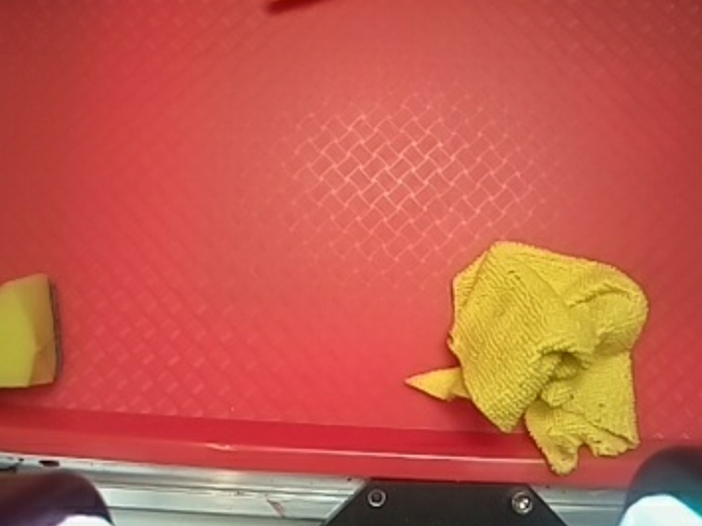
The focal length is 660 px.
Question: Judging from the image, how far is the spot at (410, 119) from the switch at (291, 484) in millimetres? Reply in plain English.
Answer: I can't spot any switch.

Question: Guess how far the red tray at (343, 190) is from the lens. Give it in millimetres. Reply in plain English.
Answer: Close to 315 mm.

